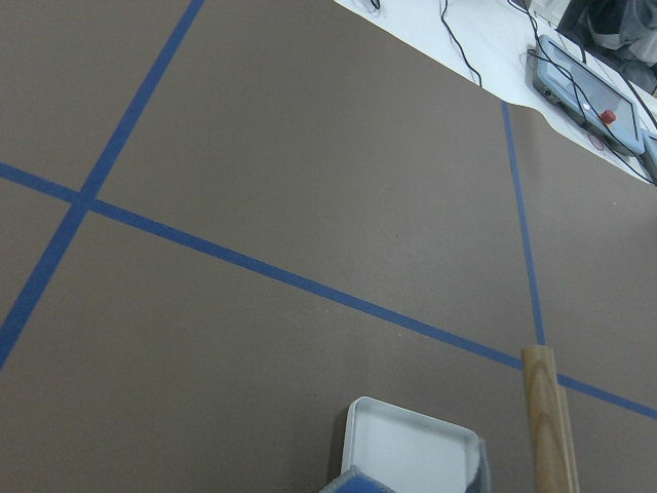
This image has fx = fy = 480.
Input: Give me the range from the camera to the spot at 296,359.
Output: about 32.5 cm
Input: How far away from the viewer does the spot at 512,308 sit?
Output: about 45.4 cm
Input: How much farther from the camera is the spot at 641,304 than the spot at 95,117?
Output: about 22.0 cm
